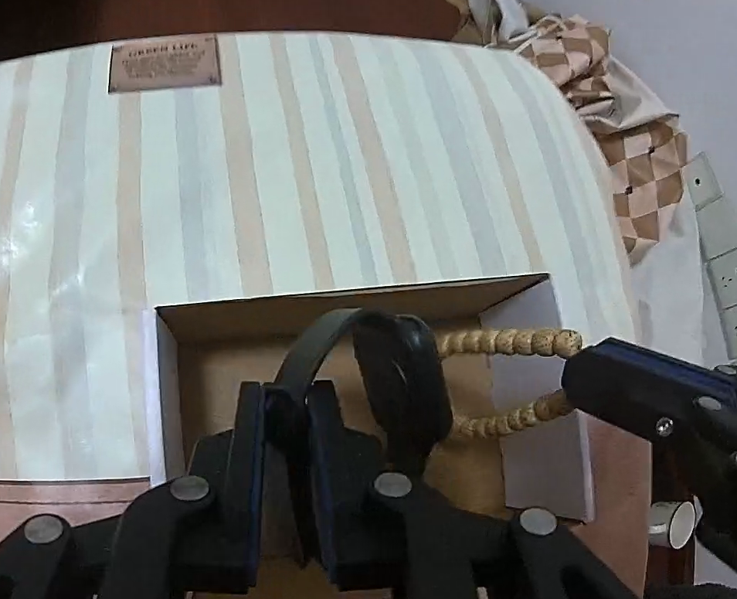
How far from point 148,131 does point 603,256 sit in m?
0.322

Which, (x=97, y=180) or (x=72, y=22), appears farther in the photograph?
(x=72, y=22)

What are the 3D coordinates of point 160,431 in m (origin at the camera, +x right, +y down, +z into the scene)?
(-0.070, 0.047, 0.149)

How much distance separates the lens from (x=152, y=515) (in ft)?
0.219

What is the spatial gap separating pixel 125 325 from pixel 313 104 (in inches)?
7.04

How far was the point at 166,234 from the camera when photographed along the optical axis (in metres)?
0.237

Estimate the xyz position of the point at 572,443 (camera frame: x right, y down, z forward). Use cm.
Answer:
(9.7, 6.6, 20.1)

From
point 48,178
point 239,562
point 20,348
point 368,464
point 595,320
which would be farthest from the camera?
point 595,320

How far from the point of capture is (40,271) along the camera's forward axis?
0.210 meters

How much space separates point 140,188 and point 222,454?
7.87 inches

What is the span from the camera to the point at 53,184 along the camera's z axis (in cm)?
22.3

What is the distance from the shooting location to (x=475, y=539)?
7.5 cm

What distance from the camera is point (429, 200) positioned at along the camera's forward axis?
11.39 inches

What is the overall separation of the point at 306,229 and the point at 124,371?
4.92 inches

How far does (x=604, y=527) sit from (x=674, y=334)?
51.2 cm

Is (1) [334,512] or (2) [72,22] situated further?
(2) [72,22]

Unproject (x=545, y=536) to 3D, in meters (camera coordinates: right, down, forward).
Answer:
(0.033, 0.041, 0.071)

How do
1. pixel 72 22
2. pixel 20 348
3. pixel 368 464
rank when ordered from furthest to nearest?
pixel 72 22 > pixel 20 348 > pixel 368 464

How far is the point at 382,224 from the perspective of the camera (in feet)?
0.903

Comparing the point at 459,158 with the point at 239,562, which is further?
the point at 459,158

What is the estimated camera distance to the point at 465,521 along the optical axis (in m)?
0.079

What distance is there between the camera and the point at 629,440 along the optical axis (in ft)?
0.956

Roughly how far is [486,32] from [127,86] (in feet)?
2.237
